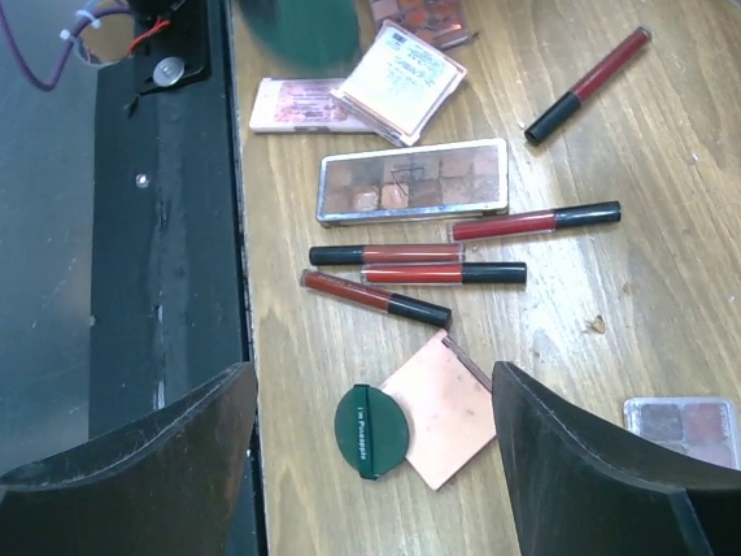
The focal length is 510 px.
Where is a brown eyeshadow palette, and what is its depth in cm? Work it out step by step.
Position in the image: (448, 181)
Opposite edges: (319, 188), (507, 176)
Apparent size = sqrt((507 - 319)^2 + (188 - 176)^2) = 188 px
Actual size: about 12.9 cm
Distance from the camera = focal length * actual size / apparent size = 510 * 12.9 / 188 = 35.0 cm
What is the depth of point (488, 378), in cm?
29.4
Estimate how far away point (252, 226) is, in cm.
37.4
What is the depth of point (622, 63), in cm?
32.9
